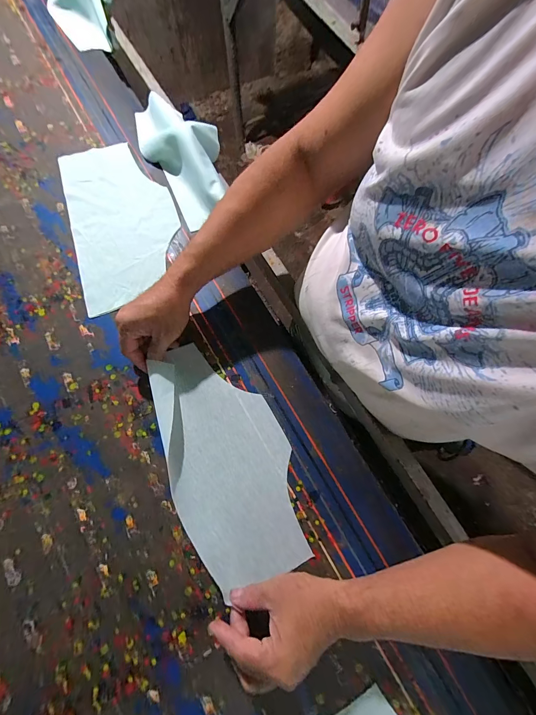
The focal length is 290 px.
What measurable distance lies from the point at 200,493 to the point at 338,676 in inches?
11.04

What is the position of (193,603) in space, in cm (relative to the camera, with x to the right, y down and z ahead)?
(-9.6, 31.6, 37.9)

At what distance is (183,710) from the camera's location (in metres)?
0.35

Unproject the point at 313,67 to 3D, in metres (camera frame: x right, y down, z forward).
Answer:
(0.288, -1.819, 1.848)

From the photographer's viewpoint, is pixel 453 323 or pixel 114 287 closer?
pixel 453 323

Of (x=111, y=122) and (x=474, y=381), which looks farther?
(x=111, y=122)

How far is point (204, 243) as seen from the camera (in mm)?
395

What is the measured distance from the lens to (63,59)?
0.64 meters

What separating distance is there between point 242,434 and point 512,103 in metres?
0.41

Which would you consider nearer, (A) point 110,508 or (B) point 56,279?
(A) point 110,508

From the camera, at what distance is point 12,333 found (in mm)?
462

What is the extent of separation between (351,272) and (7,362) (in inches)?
20.33

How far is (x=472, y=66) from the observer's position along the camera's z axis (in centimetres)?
18.7

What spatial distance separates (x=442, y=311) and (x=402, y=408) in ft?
0.45

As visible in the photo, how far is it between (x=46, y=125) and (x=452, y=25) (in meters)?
0.72

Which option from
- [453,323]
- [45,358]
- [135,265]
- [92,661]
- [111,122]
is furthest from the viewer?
[111,122]

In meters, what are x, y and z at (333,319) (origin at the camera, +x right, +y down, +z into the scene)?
(0.078, -0.045, 0.351)

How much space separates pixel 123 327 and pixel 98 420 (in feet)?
0.49

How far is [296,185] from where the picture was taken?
1.205 ft

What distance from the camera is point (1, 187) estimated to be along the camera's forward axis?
53.6cm

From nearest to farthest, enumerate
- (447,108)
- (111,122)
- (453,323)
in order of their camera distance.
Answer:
(447,108), (453,323), (111,122)

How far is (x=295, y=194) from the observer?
14.77 inches

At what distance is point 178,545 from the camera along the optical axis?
393 mm
